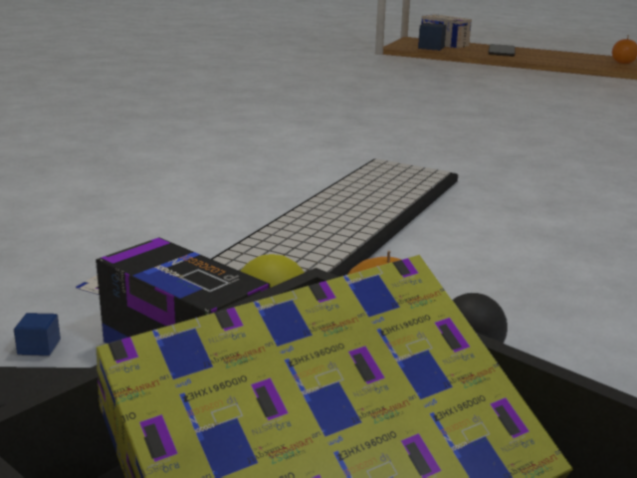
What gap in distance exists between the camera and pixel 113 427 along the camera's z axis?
16.84 inches

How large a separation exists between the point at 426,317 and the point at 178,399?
0.509ft

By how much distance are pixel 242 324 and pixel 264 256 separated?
236 mm

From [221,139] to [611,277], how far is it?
0.667 m

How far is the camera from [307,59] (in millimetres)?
1936

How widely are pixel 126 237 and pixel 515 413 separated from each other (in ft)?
1.825

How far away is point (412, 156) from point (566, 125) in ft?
1.246

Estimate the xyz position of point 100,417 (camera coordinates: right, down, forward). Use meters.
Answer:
(-0.136, 0.111, 0.494)

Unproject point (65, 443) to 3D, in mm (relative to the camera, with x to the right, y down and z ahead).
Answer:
(-153, 124, 479)

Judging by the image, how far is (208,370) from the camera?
418 mm

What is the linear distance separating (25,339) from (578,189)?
0.751m

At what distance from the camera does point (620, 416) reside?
1.540 ft

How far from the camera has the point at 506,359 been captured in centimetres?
51.6

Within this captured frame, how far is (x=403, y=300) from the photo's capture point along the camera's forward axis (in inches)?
18.66

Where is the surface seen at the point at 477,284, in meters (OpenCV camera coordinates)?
(0.161, 0.046, 0.785)

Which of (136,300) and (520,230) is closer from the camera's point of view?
(136,300)

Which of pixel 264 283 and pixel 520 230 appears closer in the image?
pixel 264 283

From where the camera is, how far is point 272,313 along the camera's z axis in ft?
1.479

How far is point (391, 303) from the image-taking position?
1.545ft

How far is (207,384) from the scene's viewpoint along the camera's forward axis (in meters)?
0.412
